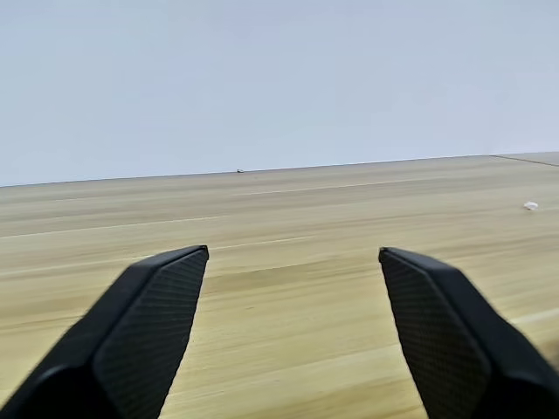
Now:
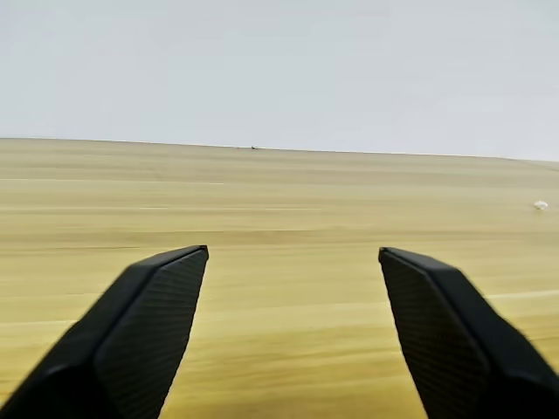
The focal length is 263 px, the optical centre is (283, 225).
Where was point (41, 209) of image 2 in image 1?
[26, 273]
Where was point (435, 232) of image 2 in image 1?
[435, 250]
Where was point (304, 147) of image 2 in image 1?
[292, 167]
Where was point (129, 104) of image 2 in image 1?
[111, 144]
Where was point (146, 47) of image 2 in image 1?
[123, 87]
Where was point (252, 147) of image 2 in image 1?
[240, 173]
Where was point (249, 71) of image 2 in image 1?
[229, 99]
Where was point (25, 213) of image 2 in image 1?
[10, 280]
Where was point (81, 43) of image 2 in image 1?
[56, 89]
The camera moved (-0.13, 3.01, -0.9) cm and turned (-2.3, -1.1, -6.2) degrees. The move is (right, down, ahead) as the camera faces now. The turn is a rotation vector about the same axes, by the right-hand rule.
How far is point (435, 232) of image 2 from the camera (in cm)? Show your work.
In image 1: (435, 250)
Lens distortion: small
With the camera's turn undone = (435, 250) rotated by (2.3, 1.1, 6.2) degrees = (438, 256)
Parallax in y = 256 - 232 = 24 px
Pixels from centre = 256 - 225 = 31 px
Depth = (focal length × move down - pixels from centre × move ahead) / parallax = (263 × 3.01 - 31 × (-0.9)) / 24 = (791.63 - (-27.9)) / 24 = 819.53 / 24 = 34.1 cm
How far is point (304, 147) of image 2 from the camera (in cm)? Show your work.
In image 1: (292, 167)
Lens distortion: small
With the camera's turn undone = (292, 167) rotated by (2.3, 1.1, 6.2) degrees = (304, 157)
Parallax in y = 157 - 147 = 10 px
Pixels from centre = 157 - 225 = -68 px
Depth = (focal length × move down - pixels from centre × move ahead) / parallax = (263 × 3.01 - (-68) × (-0.9)) / 10 = (791.63 - 61.2) / 10 = 730.43 / 10 = 73.0 cm
